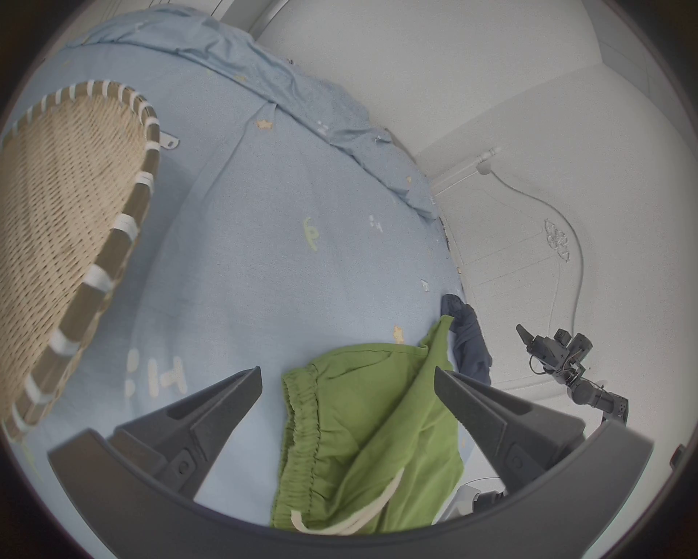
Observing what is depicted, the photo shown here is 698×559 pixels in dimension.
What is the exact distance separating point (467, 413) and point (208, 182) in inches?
11.15

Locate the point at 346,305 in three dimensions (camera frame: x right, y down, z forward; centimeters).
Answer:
(-0.3, 3.4, 25.5)

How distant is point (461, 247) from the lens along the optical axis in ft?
3.214

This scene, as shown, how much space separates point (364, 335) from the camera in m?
0.259

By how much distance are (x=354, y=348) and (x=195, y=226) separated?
0.220m

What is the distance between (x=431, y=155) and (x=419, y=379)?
1.725m

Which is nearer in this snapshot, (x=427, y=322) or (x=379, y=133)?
(x=427, y=322)

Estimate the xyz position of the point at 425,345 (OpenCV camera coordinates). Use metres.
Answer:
(0.156, 0.133, 0.359)

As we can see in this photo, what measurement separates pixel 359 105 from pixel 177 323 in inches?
32.60

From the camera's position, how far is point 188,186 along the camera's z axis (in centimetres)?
14.6

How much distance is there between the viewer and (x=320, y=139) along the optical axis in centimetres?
38.5

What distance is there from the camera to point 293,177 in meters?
0.270

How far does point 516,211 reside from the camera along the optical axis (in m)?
0.758

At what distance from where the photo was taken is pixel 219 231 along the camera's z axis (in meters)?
0.162

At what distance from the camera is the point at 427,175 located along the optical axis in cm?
132.7

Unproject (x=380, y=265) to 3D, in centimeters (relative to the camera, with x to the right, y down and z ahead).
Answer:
(5.9, -2.8, 35.8)

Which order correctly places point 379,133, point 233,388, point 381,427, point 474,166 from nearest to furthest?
point 233,388 → point 381,427 → point 379,133 → point 474,166

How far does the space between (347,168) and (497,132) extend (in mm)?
1401

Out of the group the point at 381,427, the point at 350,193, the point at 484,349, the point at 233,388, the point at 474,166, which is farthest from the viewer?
the point at 474,166

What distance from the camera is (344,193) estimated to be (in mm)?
366

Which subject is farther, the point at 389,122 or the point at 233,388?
the point at 389,122

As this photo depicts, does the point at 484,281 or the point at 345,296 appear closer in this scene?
the point at 345,296

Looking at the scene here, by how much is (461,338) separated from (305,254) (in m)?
0.518
